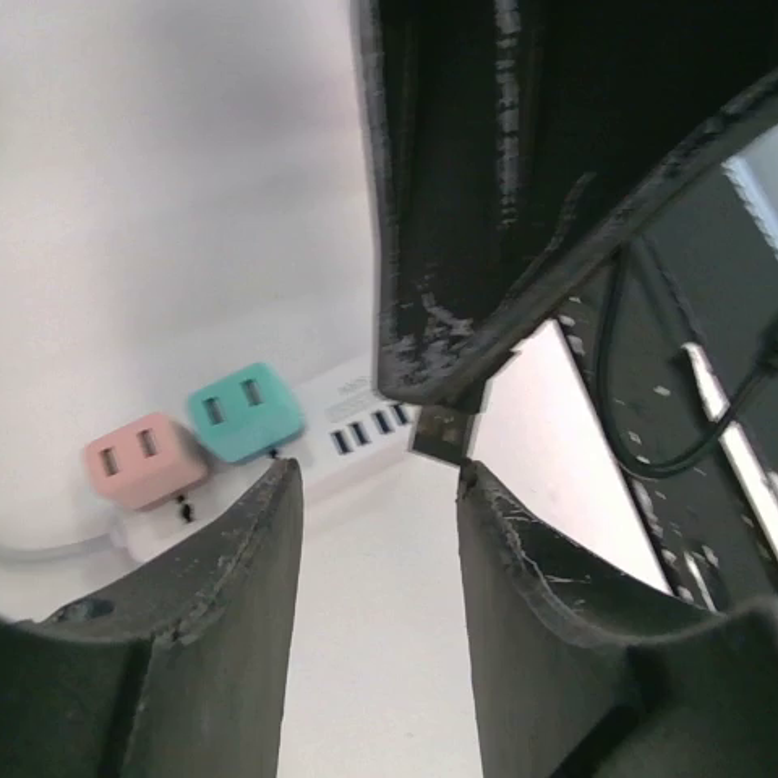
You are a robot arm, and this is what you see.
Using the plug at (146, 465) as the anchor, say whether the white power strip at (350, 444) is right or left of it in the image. Right.
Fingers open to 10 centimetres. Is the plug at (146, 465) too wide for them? No.
